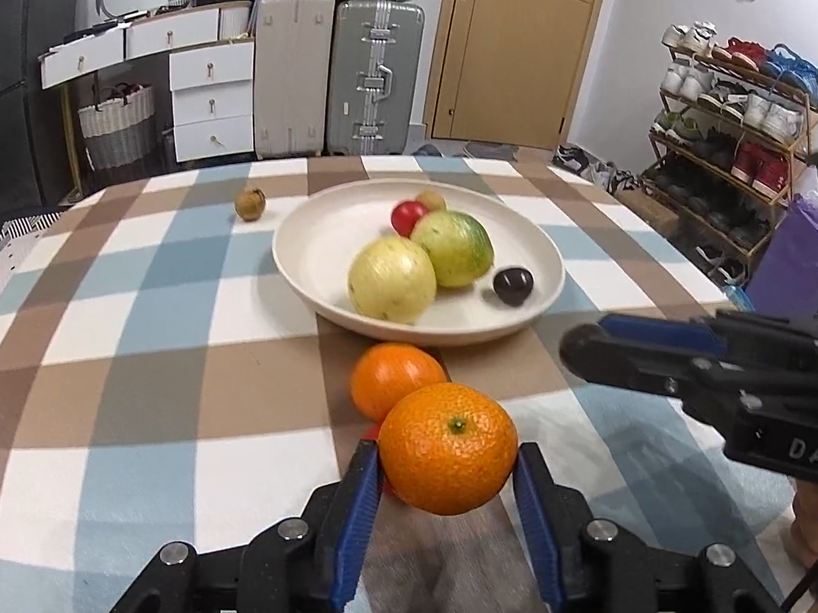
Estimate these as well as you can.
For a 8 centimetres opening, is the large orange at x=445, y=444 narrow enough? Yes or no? yes
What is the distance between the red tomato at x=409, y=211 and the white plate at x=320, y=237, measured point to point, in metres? roughly 0.069 metres
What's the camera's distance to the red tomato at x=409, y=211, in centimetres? roughly 29.1 centimetres
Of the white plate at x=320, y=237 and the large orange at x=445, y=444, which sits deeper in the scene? the white plate
